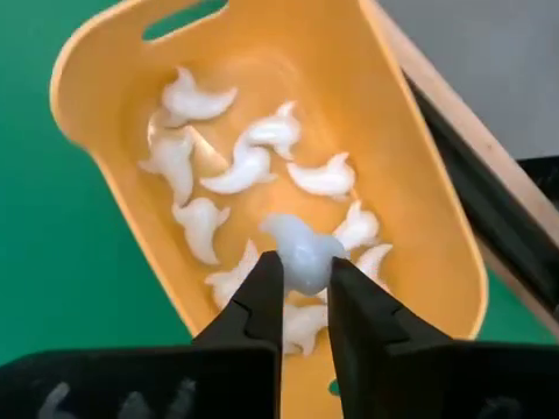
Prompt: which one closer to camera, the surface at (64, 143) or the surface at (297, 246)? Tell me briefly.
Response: The surface at (297, 246), it seems.

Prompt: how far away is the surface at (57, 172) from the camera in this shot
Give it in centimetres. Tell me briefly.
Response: Approximately 16.7 cm.

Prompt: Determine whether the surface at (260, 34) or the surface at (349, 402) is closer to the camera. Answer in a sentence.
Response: The nearer one is the surface at (349, 402).

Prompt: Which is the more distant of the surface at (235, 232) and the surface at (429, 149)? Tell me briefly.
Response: The surface at (235, 232).

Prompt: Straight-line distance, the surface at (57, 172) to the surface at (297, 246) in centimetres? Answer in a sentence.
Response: I'd say 12.4 cm.

